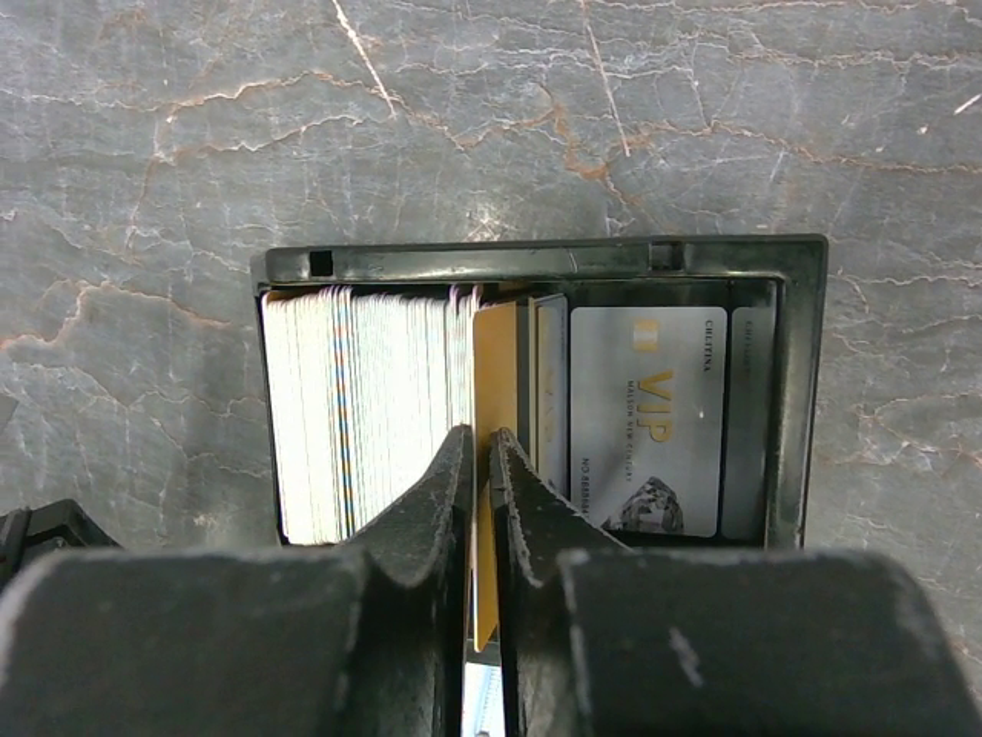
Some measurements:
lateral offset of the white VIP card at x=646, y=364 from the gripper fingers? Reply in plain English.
For the white VIP card at x=646, y=364: 5.7 cm to the right.
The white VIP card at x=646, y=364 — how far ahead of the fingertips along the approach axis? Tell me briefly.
Roughly 5.0 cm ahead of the tips.
